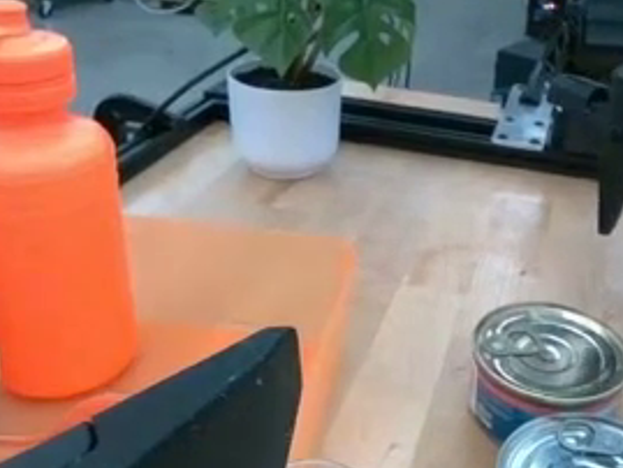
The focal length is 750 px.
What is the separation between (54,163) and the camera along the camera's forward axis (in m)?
0.37

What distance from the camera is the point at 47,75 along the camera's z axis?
359 millimetres

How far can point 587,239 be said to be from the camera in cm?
57.1

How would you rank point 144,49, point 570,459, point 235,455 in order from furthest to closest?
point 144,49
point 570,459
point 235,455

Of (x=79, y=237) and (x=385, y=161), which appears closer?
(x=79, y=237)

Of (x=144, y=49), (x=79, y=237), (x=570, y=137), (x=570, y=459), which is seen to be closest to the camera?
(x=570, y=459)

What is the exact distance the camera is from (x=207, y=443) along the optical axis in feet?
0.27

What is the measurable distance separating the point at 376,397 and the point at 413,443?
0.04 m

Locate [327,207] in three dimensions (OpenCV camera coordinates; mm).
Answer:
(16, -22, 622)

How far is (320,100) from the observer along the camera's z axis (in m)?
0.63

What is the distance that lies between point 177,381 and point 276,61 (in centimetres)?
50.5

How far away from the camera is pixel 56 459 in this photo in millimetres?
73

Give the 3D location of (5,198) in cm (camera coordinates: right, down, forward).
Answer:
(-13.1, -1.6, 36.6)

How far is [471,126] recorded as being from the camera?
743mm

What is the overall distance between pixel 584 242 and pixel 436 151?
194 millimetres

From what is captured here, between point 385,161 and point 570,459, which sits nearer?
point 570,459

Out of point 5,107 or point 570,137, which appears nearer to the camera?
point 5,107

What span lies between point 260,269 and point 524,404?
6.96 inches

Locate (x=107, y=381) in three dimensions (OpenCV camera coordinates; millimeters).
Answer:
(-104, 78, 431)

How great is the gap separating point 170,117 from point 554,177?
35.5 cm

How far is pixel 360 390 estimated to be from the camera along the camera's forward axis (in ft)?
1.40

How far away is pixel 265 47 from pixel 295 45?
2.2cm

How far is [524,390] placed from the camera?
0.36 meters
